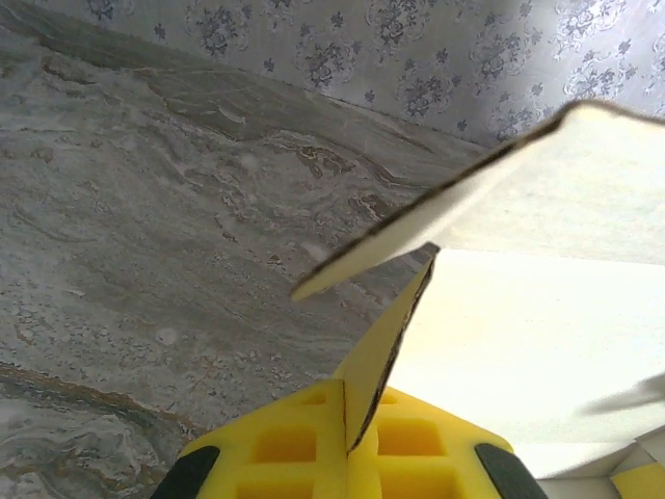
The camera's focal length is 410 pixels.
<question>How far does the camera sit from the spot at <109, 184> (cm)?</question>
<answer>About 27.3 centimeters from the camera.</answer>
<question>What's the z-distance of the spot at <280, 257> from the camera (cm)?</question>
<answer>27.2 centimeters, roughly.</answer>
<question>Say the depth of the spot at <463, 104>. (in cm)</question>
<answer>46.8 centimeters or so.</answer>
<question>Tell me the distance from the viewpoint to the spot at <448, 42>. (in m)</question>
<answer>Depth: 0.422 meters.</answer>
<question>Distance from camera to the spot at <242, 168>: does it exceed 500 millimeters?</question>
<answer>no</answer>
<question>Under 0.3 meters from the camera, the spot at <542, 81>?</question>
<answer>no</answer>
